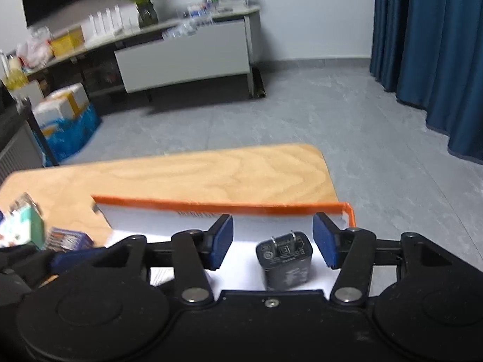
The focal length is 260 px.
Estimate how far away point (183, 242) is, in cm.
8.8
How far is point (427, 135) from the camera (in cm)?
96.9
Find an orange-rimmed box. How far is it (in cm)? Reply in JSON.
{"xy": [220, 206], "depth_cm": 18.6}
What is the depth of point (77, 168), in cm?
31.4
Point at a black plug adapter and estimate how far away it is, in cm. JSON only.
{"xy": [285, 263], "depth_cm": 15.2}
